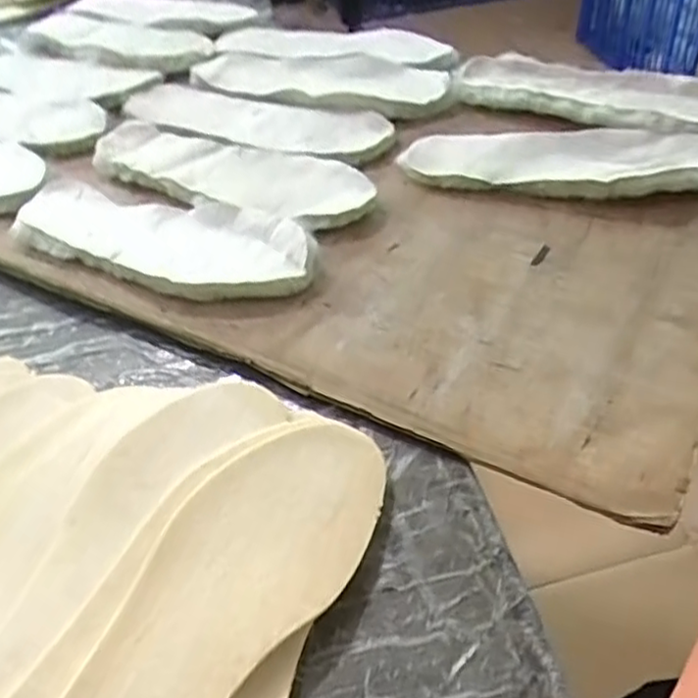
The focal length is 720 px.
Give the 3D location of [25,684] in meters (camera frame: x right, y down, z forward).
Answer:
(-0.151, 0.157, 0.335)

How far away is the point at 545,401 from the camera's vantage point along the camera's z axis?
46.0cm

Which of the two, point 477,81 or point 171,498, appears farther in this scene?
point 477,81

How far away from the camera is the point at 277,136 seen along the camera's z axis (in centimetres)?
69.6

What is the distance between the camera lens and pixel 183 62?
75.5 centimetres

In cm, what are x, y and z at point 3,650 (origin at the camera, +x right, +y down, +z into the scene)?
(-16.7, 14.6, 34.8)

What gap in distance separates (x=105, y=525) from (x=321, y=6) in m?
2.19

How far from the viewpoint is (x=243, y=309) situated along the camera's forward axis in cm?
52.6

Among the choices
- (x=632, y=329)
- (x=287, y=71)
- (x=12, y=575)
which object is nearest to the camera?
(x=12, y=575)

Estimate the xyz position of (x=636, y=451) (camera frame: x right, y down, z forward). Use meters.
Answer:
(0.172, 0.061, 0.431)

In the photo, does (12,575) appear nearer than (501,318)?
Yes

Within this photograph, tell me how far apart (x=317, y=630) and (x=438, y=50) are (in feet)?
1.92

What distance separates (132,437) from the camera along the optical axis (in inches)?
16.70

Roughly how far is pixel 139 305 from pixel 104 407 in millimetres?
103

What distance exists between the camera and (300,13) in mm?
2344

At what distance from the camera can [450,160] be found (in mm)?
593

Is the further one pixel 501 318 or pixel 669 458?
pixel 501 318

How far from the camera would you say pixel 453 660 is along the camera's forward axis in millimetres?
360

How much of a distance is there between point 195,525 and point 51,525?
0.08 metres

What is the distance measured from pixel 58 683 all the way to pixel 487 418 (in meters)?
0.27

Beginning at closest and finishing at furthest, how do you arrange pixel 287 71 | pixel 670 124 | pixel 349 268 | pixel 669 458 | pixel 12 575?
pixel 12 575 < pixel 669 458 < pixel 349 268 < pixel 670 124 < pixel 287 71

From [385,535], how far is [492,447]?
8.4cm

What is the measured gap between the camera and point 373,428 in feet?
1.50
